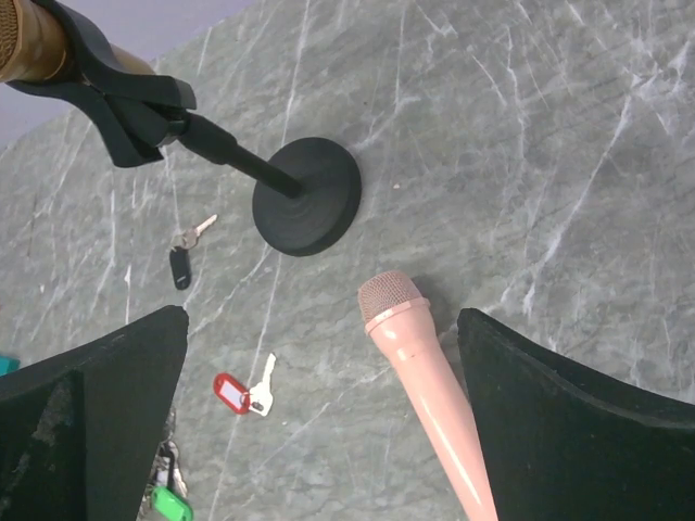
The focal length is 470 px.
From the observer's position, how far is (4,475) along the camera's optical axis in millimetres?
67

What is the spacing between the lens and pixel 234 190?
481mm

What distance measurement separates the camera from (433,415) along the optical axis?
303mm

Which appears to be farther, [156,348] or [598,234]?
[598,234]

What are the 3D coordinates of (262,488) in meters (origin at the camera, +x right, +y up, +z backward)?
(-0.072, -0.191, -0.392)

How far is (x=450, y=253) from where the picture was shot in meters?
0.36

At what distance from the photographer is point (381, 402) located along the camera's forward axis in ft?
1.18

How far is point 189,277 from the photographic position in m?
0.48

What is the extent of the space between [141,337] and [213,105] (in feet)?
1.52

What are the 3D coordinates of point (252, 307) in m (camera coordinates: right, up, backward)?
(-0.089, -0.044, -0.437)

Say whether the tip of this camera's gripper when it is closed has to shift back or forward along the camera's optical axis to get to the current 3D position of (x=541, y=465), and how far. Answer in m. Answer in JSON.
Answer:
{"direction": "back", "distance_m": 0.061}

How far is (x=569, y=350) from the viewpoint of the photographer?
30.5 cm

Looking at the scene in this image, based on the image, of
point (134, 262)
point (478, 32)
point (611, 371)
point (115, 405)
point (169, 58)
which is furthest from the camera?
point (169, 58)

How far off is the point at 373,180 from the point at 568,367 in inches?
12.62

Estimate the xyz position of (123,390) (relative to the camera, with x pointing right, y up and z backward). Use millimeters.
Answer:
(-50, -29, -104)

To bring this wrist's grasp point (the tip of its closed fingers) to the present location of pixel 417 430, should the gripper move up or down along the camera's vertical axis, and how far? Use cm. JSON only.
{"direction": "down", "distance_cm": 10.5}

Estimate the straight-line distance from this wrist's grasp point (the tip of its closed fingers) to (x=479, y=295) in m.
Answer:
0.22

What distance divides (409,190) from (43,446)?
33.5 centimetres

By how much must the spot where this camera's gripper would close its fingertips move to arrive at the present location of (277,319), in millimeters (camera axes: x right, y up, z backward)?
(-54, -35, -272)

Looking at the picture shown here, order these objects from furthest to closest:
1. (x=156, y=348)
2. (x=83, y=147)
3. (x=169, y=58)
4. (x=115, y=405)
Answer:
(x=83, y=147) > (x=169, y=58) > (x=156, y=348) > (x=115, y=405)

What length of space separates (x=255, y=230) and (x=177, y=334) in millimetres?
322

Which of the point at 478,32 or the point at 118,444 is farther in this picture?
the point at 478,32

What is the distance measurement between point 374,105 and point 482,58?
9.7cm

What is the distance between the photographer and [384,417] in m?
0.35

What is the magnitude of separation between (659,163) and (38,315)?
69.4 cm

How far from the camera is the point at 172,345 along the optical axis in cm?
13.4

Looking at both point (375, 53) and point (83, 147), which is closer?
point (375, 53)
